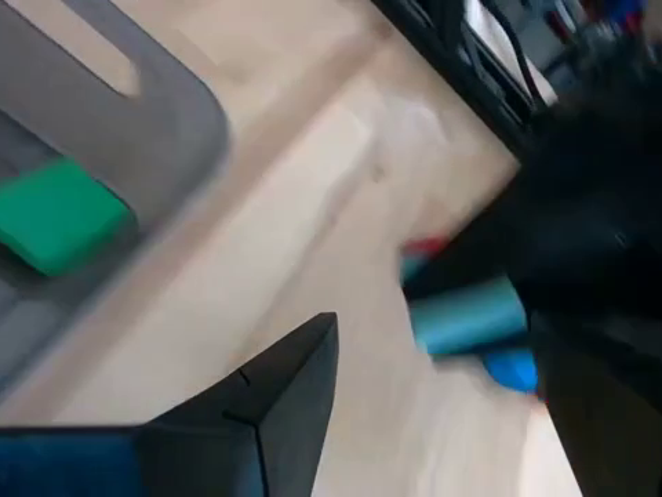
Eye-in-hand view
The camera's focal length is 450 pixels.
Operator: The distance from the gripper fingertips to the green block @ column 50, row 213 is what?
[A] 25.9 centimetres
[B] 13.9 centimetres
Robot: [B]
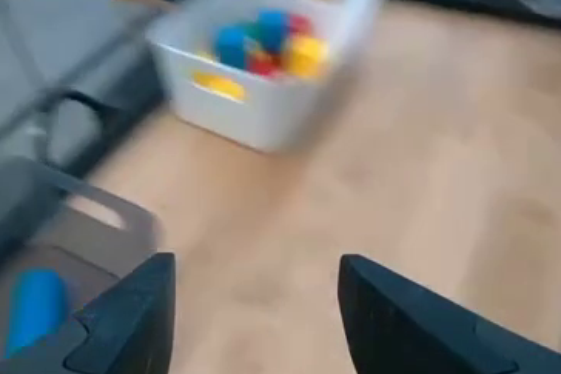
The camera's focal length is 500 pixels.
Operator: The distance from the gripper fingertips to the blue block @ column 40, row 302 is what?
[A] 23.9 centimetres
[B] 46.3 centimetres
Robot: [A]
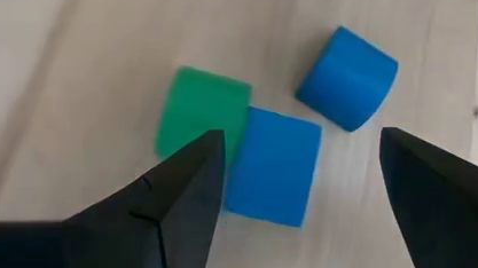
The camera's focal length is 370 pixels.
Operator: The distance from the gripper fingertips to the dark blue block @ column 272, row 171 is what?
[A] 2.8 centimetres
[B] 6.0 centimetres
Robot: [A]
